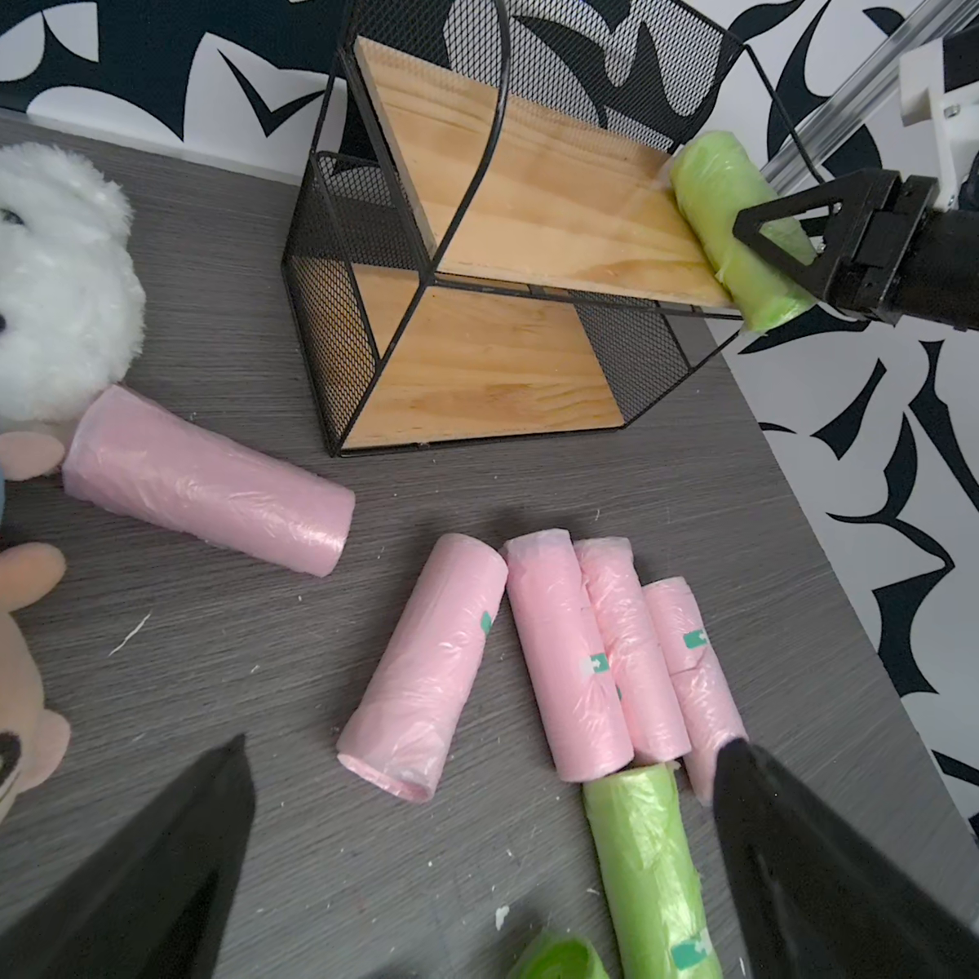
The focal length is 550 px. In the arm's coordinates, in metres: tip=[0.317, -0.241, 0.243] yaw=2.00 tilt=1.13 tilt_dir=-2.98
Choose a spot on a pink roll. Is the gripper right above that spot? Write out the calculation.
Pink roll: at (167, 474)
Where the gripper would land: (241, 834)
Gap right in the picture ~ -0.075 m
Gap up in the picture ~ 0.139 m
Picture right, in the arm's axes = (cos(yaw), sin(yaw)) = (cos(2.00), sin(2.00)) = (-0.416, 0.909)
Picture up, in the arm's axes = (-sin(yaw), cos(yaw)) = (-0.909, -0.416)
Move = gap right * picture right + gap up * picture up = -0.075 * (-0.416, 0.909) + 0.139 * (-0.909, -0.416) = (-0.095, -0.126) m
Target = tip + move = (0.317, -0.241) + (-0.095, -0.126) = (0.222, -0.367) m
Distance to move = sqrt((-0.095)**2 + (-0.126)**2) = 0.158 m
Lined up (within 0.02 m)? 0.158 >= 0.02, so no
